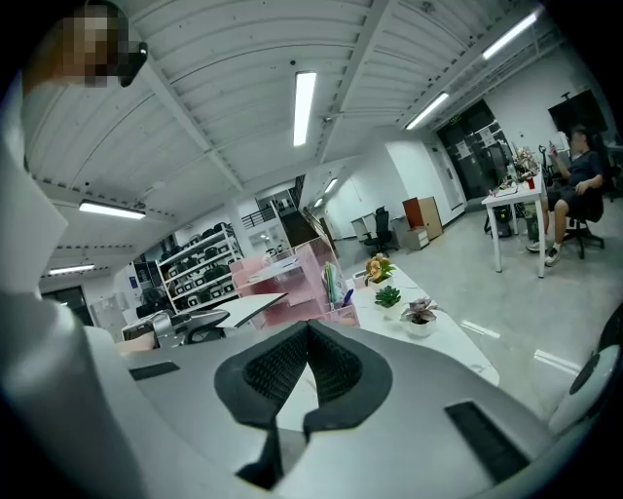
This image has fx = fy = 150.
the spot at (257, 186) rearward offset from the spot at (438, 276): 1.68 meters.
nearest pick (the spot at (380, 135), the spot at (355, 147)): The spot at (380, 135).
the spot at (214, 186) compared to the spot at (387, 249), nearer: The spot at (214, 186).
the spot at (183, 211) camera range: 2.97 meters.
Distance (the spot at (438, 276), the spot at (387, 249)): 1.82 meters.
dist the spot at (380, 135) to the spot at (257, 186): 3.05 meters.
